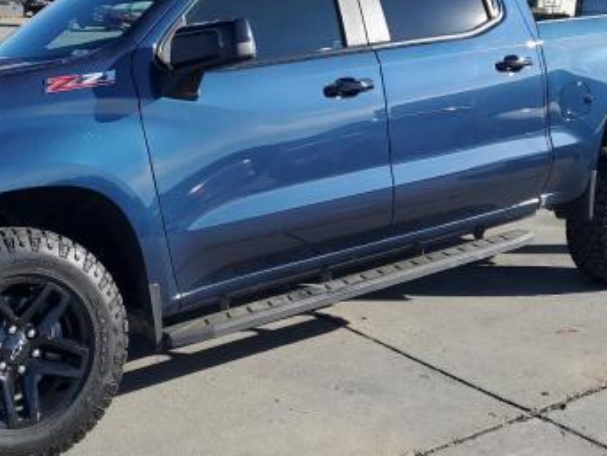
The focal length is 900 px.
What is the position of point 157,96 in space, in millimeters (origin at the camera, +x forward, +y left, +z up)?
(3253, 536, 481)

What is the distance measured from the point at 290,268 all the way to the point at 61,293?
105cm

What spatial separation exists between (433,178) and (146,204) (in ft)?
4.74

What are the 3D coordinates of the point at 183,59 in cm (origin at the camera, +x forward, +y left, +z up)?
(315, 42, 60)

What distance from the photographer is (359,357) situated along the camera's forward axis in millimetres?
4162

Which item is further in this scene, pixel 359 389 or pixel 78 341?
pixel 359 389

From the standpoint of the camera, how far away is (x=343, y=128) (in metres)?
3.73

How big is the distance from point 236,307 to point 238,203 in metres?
0.49

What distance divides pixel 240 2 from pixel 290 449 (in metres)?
1.76

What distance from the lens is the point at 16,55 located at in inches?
149

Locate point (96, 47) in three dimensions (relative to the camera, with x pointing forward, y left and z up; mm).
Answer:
(3340, 784, 688)

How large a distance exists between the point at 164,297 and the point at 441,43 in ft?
5.81

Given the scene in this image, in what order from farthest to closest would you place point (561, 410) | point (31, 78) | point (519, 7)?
1. point (519, 7)
2. point (561, 410)
3. point (31, 78)

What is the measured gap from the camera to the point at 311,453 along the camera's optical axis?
3.29 m

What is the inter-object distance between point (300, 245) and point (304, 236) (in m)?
0.05

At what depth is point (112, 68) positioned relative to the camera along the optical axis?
10.5 ft

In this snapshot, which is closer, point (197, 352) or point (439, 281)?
point (197, 352)

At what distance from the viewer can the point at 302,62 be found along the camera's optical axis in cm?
366

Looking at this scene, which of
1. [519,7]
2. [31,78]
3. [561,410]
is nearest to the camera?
[31,78]

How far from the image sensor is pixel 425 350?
427cm

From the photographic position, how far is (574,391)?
3877 mm

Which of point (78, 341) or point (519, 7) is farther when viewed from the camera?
point (519, 7)

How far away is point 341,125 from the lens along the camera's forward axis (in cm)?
372
